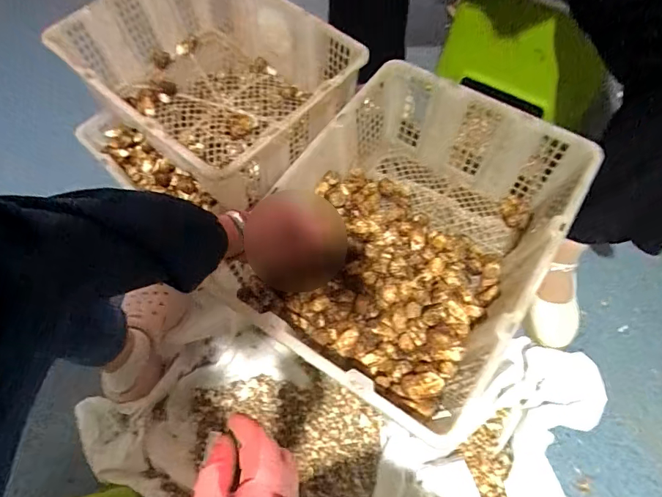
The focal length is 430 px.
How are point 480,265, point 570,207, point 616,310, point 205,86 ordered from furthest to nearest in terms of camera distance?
point 205,86 > point 616,310 > point 480,265 > point 570,207

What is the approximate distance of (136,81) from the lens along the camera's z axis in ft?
2.831

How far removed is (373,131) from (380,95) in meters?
0.062

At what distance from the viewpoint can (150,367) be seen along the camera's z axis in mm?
769

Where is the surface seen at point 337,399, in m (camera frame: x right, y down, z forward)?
(0.012, 0.262, 0.753)

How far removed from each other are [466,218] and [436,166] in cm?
11.4

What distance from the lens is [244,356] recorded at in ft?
2.535

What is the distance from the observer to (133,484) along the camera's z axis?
69.7 cm

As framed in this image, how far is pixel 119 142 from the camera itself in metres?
0.892

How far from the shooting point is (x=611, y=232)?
709mm

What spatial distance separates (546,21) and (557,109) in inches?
9.43

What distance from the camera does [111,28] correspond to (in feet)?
2.720

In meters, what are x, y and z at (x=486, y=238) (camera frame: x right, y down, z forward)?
(0.260, -0.016, 0.725)

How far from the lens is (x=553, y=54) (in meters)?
0.886

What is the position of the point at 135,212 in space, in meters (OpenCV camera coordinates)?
(-0.164, -0.030, 0.363)

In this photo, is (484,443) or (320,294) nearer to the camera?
(320,294)

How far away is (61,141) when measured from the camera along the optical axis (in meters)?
0.868

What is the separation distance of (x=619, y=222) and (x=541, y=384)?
0.970 feet

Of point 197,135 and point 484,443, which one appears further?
point 197,135

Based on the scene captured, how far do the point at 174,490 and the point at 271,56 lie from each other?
2.785ft

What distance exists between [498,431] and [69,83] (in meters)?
0.961

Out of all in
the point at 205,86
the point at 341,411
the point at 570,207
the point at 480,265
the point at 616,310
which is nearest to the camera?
the point at 570,207

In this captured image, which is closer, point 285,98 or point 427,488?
point 427,488
